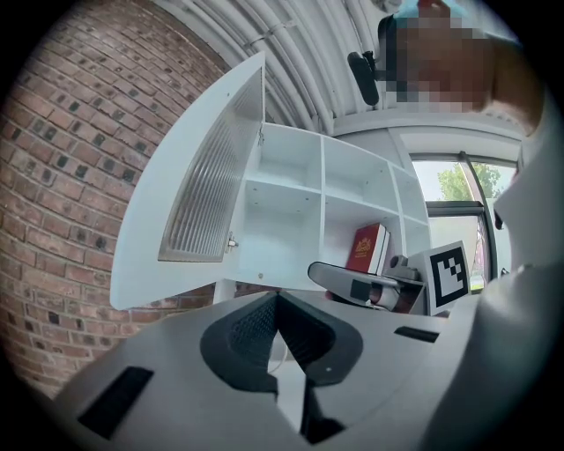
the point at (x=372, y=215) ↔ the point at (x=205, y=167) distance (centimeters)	63.2
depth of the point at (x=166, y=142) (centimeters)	9.7
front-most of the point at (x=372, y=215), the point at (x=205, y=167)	point at (x=205, y=167)
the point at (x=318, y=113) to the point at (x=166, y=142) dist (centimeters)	125.1
